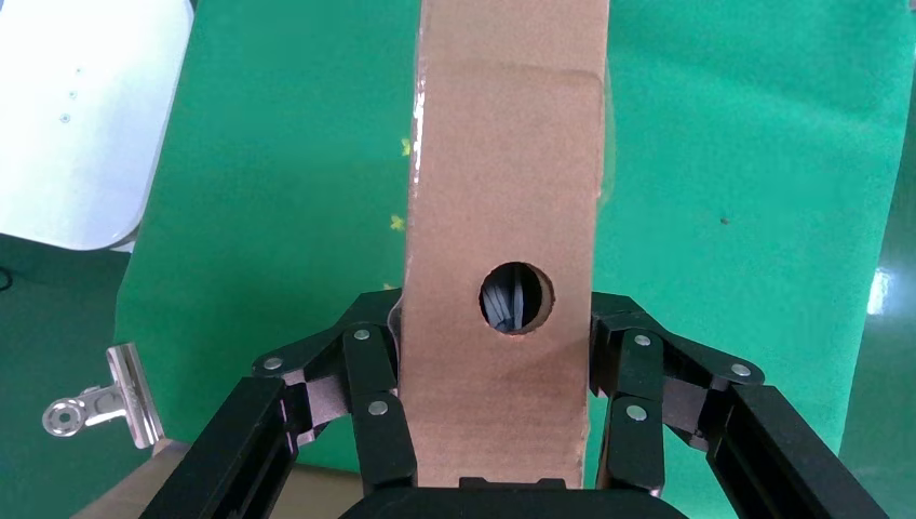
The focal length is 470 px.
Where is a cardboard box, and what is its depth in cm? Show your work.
Pixel: (507, 159)
Edges: (407, 236), (592, 247)
Apparent size = √((592 − 407)² + (247 − 236)²) = 185 px
Physical size ≈ 4.9 cm
Distance = focal length × physical size / apparent size = 470 × 4.9 / 185 = 12.4 cm
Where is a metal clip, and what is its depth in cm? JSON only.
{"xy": [116, 400], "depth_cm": 32.4}
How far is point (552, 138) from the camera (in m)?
0.124
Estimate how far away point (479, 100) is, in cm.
12.3
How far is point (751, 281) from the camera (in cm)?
39.1
